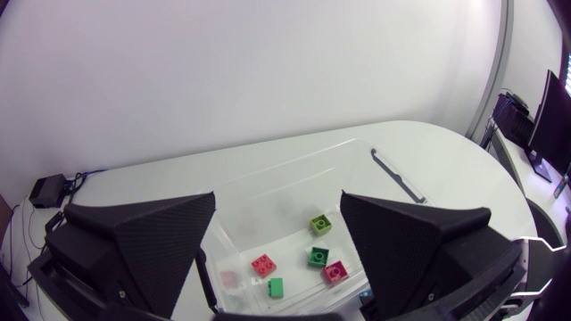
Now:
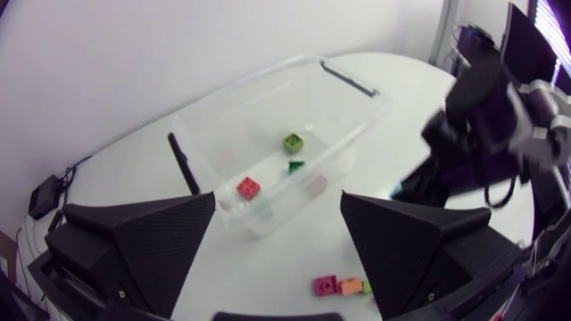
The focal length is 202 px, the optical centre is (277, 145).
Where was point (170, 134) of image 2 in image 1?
hidden
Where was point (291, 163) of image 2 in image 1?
[314, 249]
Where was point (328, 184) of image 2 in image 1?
[348, 277]
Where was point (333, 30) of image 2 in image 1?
[379, 93]
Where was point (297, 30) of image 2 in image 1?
[344, 90]
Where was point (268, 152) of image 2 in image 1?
[292, 229]
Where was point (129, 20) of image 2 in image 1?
[166, 44]
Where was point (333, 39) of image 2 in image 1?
[378, 103]
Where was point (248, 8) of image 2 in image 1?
[297, 58]
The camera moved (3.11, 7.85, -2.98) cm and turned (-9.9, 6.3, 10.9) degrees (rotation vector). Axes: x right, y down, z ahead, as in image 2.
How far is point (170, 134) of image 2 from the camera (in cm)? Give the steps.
Match in image 1: hidden, so can't triangulate
Estimated depth ~ 23.1 cm
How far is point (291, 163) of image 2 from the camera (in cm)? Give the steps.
Match in image 1: (314, 249)
Lens distortion: too large to triangulate
Estimated depth ~ 38.2 cm
